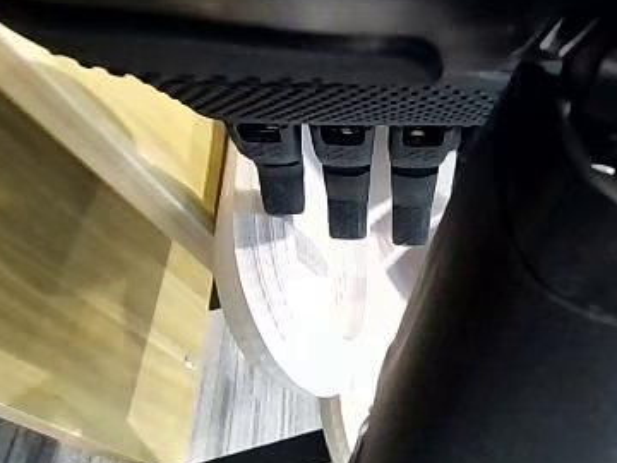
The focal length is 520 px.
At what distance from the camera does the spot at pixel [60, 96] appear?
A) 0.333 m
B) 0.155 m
B
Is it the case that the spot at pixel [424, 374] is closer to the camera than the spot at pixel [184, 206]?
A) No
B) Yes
B
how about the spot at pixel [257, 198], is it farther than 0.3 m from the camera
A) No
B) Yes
A
